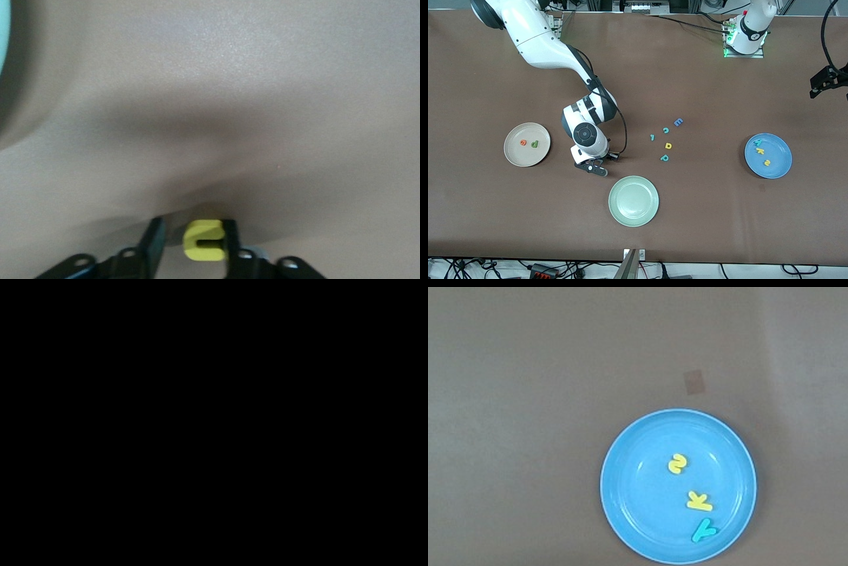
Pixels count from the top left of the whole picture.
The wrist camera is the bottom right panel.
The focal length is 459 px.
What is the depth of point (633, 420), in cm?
59.7
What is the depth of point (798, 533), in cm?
59.9
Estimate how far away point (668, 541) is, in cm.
59.7
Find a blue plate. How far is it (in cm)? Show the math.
Location: (633, 506)
Endpoints: (600, 486), (756, 486)
Size in pixels = 756 - 600 = 156 px
True size ≈ 19.8 cm
Distance = focal length · true size / size in pixels = 459 · 19.8 / 156 = 58.3 cm
